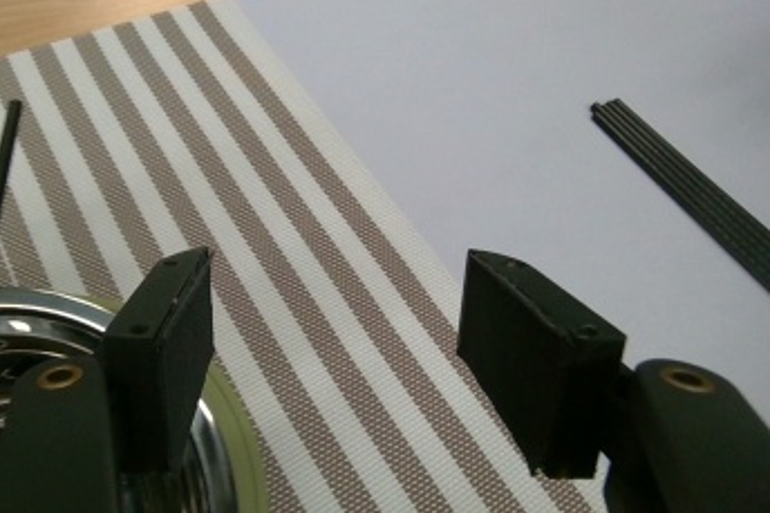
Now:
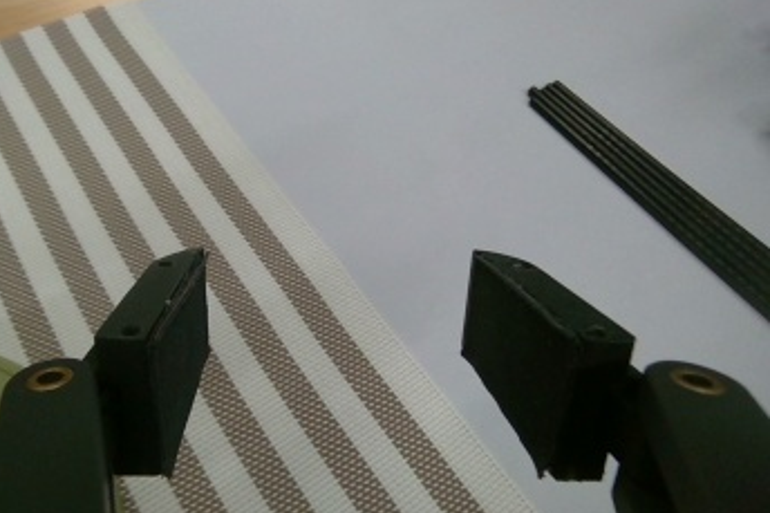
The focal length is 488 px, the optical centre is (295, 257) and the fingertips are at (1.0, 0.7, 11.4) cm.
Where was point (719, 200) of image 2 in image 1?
[754, 210]
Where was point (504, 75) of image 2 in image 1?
[570, 91]
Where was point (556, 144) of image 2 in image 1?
[615, 156]
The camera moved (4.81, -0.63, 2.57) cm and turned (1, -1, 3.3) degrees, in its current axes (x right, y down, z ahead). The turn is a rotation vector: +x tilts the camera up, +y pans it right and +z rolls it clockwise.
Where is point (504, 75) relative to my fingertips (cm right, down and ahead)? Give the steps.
In image 1: (570, 91)
Lens distortion: small
Without the rotation = (570, 91) rotated by (-1, 1, -3.3) degrees = (570, 83)
Disparity in x = 570 - 504 = 66 px
Pixels from centre = 570 - 295 = 275 px
Depth = (focal length × move right - pixels from centre × move ahead) / disparity = (488 × 4.81 - 275 × 2.57) / 66 = (2347.28 - 706.75) / 66 = 1640.53 / 66 = 24.9 cm
Right of the camera ≈ 10.7 cm
Down from the camera ≈ -9.4 cm
From the fingertips = (right, down, depth) - fingertips = (10.7, -9.4, 24.9) - (1.0, 0.7, 11.4) = (9.7, -10.1, 13.5) cm
Between the fingers? no
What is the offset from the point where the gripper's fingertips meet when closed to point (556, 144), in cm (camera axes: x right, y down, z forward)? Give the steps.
In image 1: (615, 156)
Lens distortion: small
Without the rotation = (615, 156) rotated by (-1, 1, -3.3) degrees = (620, 145)
Disparity in x = 620 - 556 = 64 px
Pixels from centre = 620 - 295 = 325 px
Depth = (focal length × move right - pixels from centre × move ahead) / disparity = (488 × 4.81 - 325 × 2.57) / 64 = (2347.28 - 835.25) / 64 = 1512.03 / 64 = 23.6 cm
Right of the camera = (x - centre x) × depth / focal length = (556 - 295) × 23.6 / 488 = 12.6 cm
Down from the camera = (y - centre y) × depth / focal length = (144 - 257) × 23.6 / 488 = -5.5 cm
From the fingertips = (right, down, depth) - fingertips = (12.6, -5.5, 23.6) - (1.0, 0.7, 11.4) = (11.6, -6.2, 12.2) cm
Between the fingers? no
